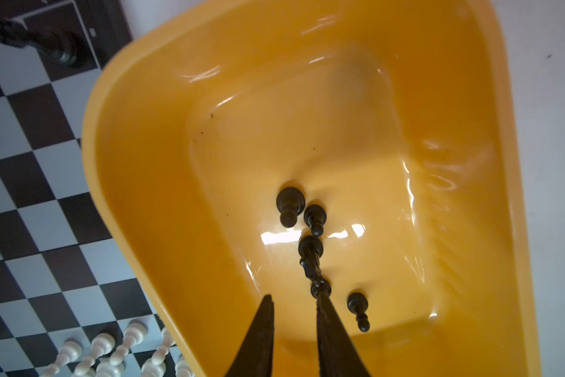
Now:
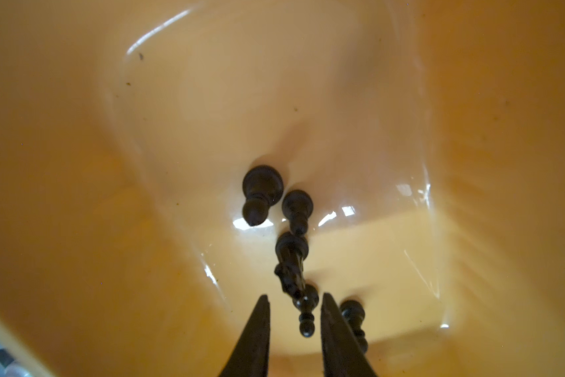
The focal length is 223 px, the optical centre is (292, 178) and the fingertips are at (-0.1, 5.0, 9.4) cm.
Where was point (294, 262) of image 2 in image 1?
[313, 258]
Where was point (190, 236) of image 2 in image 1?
[235, 238]
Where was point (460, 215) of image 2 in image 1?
[435, 223]
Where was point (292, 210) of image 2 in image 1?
[311, 218]
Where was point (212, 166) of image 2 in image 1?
[254, 187]
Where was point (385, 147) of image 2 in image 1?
[378, 175]
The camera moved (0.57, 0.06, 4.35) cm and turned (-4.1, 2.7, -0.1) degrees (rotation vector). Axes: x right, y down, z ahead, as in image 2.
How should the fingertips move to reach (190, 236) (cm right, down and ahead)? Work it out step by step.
Match in image 1: (235, 238)
Lens distortion: small
With the camera's turn undone = (235, 238) rotated by (4.1, -2.7, 0.1) degrees = (225, 222)
Shift in x = 225 - 190 = 35 px
Pixels from centre = 225 - 292 = -67 px
Depth = (focal length · move right - pixels from centre · move ahead) / shift = (223 · 0.57 - (-67) · 4.35) / 35 = (127.11 - (-291.45)) / 35 = 418.56 / 35 = 12.0 cm
Right of the camera ≈ -5.5 cm
Down from the camera ≈ 2.8 cm
From the fingertips = (right, down, depth) - fingertips = (-5.5, 2.8, 12.0) - (-0.1, 5.0, 9.4) = (-5.4, -2.2, 2.6) cm
Would closing now pinch that exact spot? no
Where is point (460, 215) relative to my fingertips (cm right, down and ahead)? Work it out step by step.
Match in image 1: (435, 223)
Lens distortion: small
With the camera's turn undone = (435, 223) rotated by (4.1, -2.7, 0.1) degrees = (419, 206)
Shift in x = 419 - 460 = -41 px
Pixels from centre = 419 - 292 = 127 px
Depth = (focal length · move right - pixels from centre · move ahead) / shift = (223 · 0.57 - 127 · 4.35) / (-41) = (127.11 - 552.45) / (-41) = -425.34 / (-41) = 10.4 cm
Right of the camera = (x - centre x) · depth / focal length = (460 - 292) · 10.4 / 223 = 7.8 cm
Down from the camera = (y - centre y) · depth / focal length = (215 - 178) · 10.4 / 223 = 1.7 cm
From the fingertips = (right, down, depth) - fingertips = (7.8, 1.7, 10.4) - (-0.1, 5.0, 9.4) = (7.9, -3.3, 1.0) cm
Would closing now pinch that exact spot? no
